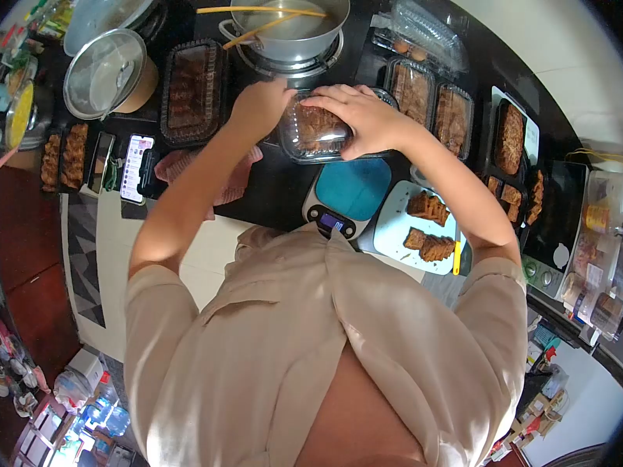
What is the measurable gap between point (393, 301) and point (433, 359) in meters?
0.073

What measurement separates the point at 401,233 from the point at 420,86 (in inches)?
14.27

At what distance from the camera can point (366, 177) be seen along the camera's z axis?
1.596ft

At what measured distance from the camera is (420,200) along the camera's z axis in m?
0.511

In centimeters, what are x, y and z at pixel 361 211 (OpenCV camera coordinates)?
(11.0, -4.7, 51.6)

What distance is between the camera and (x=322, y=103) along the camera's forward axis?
12.13 inches

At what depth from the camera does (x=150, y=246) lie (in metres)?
0.243

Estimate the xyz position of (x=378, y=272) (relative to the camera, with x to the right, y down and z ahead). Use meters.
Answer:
(0.076, 0.043, 0.261)

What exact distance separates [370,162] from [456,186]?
0.232 meters

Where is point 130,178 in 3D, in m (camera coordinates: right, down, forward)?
(-0.432, -0.135, 0.444)

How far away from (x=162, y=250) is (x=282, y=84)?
11.36 inches

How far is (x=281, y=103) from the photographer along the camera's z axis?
31.7cm

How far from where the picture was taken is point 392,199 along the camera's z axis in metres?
0.534

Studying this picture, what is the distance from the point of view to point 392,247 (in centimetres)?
56.6

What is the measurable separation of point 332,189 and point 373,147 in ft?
0.603

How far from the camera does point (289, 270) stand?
0.829ft

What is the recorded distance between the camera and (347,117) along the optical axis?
31.2 cm

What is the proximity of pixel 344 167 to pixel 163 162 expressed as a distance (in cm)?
38.1
